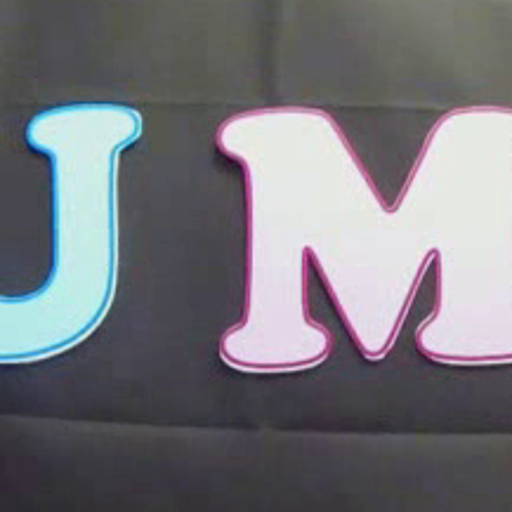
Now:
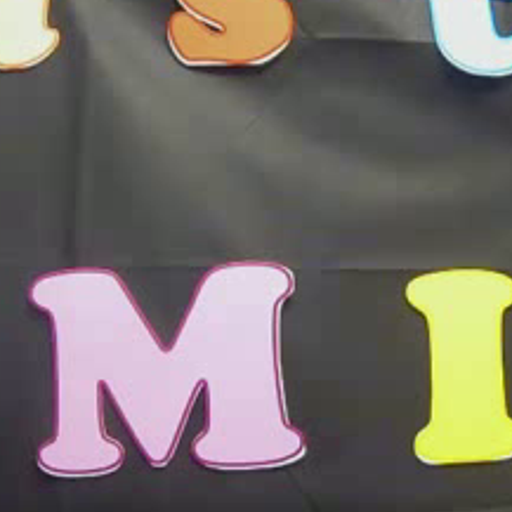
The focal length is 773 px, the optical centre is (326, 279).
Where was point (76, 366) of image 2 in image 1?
[275, 229]
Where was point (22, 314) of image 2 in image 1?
[207, 164]
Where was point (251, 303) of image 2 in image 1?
[493, 156]
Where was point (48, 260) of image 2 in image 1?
[241, 97]
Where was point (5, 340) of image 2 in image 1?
[184, 197]
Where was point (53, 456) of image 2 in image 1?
[240, 345]
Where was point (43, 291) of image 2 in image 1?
[235, 134]
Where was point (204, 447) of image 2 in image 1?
[431, 335]
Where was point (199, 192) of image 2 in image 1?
[424, 26]
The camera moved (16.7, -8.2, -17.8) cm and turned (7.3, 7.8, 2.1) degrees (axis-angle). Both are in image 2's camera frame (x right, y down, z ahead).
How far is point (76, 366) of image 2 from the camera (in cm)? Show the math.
Match in image 1: (275, 229)
Lens distortion: too large to triangulate
Depth by eye ≈ 98.9 cm
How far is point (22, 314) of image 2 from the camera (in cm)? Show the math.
Match in image 1: (207, 164)
Lens distortion: too large to triangulate
Depth by eye ≈ 99.1 cm
